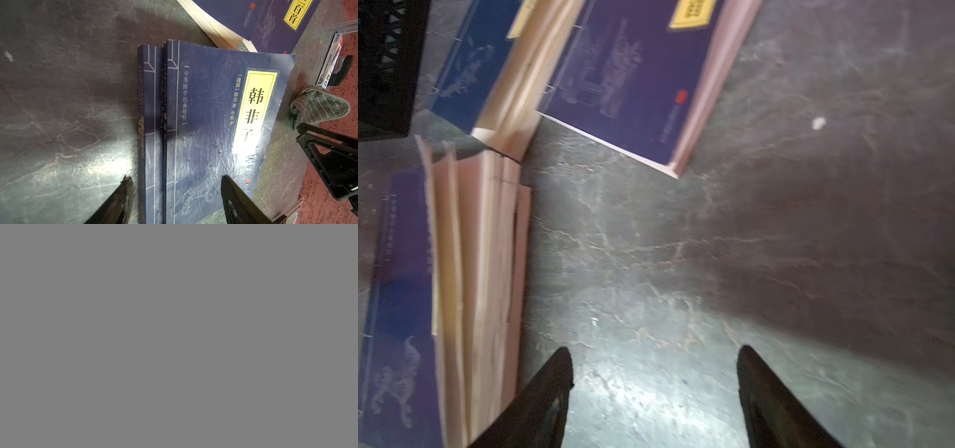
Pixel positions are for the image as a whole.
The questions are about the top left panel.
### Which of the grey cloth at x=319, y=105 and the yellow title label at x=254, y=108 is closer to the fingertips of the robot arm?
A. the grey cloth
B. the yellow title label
B

